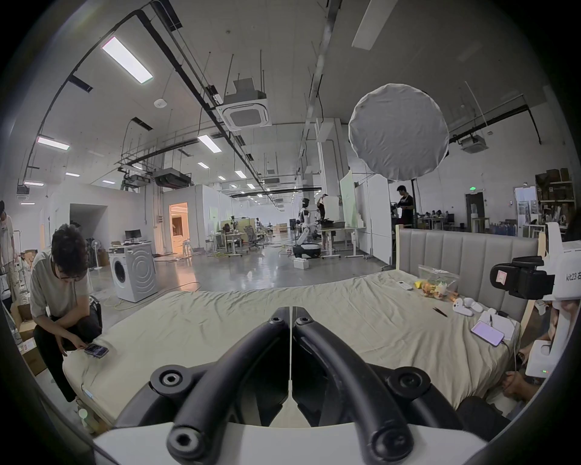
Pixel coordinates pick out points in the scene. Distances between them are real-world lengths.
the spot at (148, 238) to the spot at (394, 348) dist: 8.11 m
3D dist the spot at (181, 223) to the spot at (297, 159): 6.08 m
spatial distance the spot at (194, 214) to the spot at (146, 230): 2.28 m
